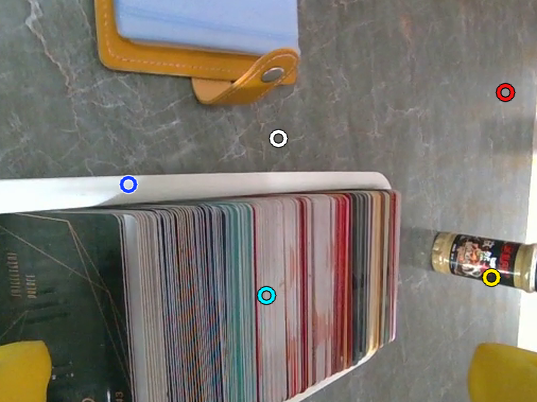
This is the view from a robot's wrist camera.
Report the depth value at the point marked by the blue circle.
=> Around 128 mm.
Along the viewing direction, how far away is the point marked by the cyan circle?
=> Around 158 mm.
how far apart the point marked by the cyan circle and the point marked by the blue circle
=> Around 66 mm.
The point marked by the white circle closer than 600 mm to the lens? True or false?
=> True.
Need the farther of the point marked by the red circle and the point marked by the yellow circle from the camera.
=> The point marked by the red circle.
